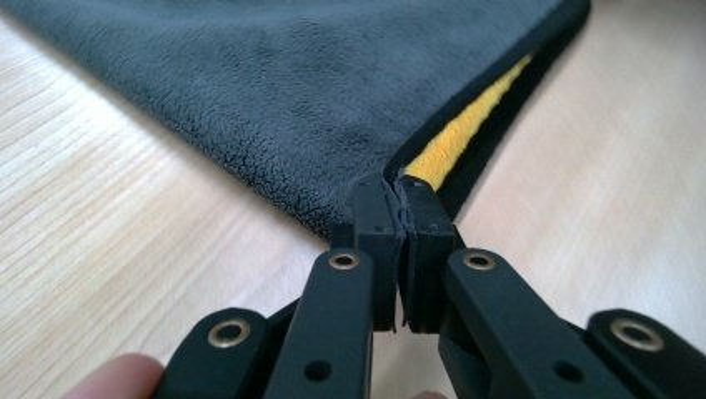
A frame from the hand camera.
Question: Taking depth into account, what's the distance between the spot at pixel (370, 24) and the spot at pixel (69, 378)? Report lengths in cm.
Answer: 17.4

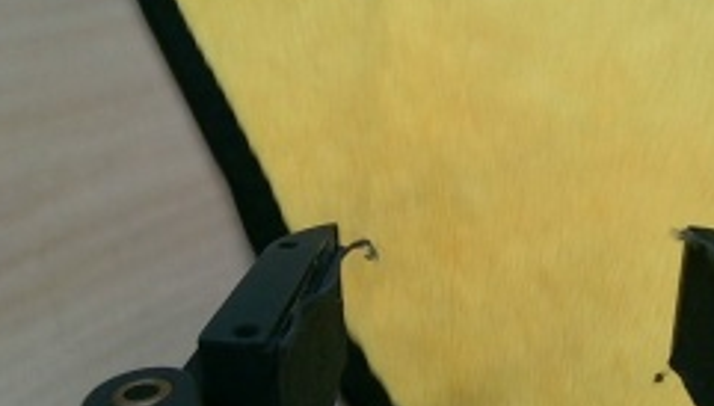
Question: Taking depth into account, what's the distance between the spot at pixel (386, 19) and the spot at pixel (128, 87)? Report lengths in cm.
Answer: 8.2

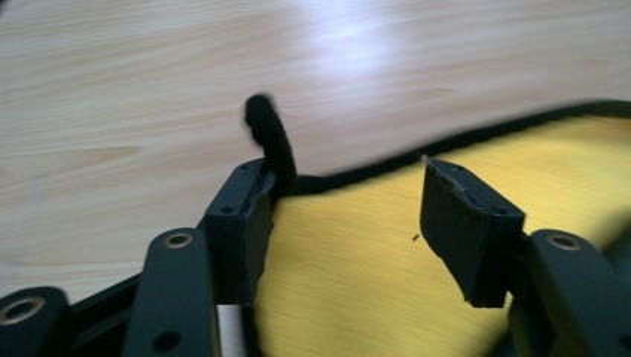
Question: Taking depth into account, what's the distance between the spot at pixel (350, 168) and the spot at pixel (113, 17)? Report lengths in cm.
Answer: 22.3

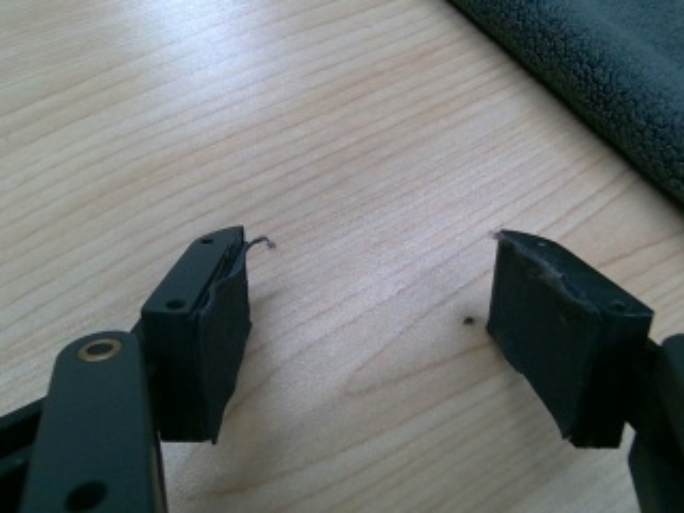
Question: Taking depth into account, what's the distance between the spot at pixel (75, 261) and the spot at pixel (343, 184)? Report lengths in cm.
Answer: 7.2

